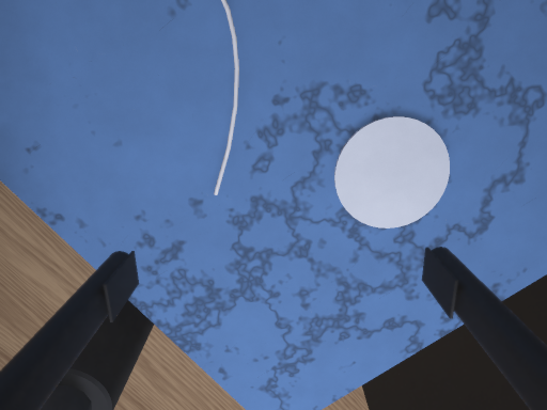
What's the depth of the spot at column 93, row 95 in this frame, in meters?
~0.304 m.
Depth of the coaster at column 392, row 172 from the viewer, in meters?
~0.322 m.
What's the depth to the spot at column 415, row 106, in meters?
~0.309 m.
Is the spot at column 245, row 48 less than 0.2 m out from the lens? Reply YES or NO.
NO.
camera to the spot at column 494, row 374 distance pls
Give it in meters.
~0.666 m.
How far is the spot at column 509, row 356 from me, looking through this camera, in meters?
~0.078 m.
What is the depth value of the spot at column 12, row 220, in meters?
~1.071 m.
